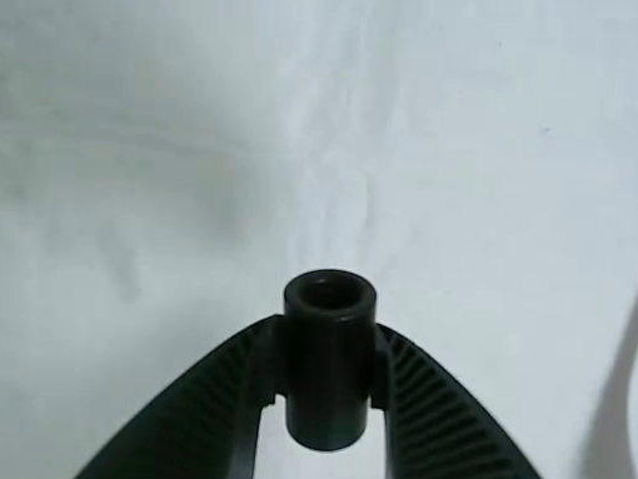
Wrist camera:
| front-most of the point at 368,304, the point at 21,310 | The point at 368,304. |
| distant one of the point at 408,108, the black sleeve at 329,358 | The point at 408,108. |
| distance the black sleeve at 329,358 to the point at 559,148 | 10.2 cm. |
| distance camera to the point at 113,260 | 17.5 cm. |
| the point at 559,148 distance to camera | 17.0 cm. |
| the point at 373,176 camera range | 17.1 cm. |
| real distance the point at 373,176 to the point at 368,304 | 6.0 cm. |
